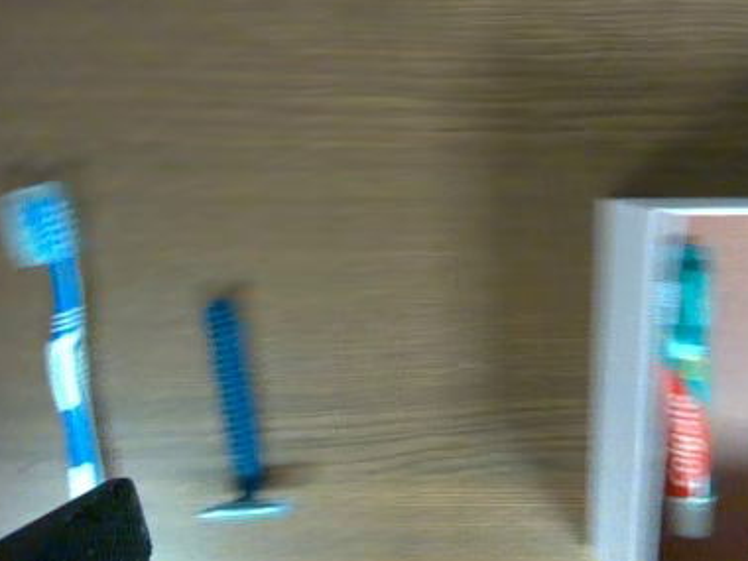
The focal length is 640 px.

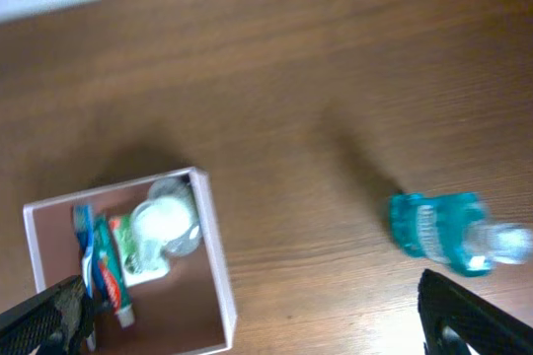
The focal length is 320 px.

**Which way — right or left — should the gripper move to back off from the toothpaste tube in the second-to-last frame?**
left

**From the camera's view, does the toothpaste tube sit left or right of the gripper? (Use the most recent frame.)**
left

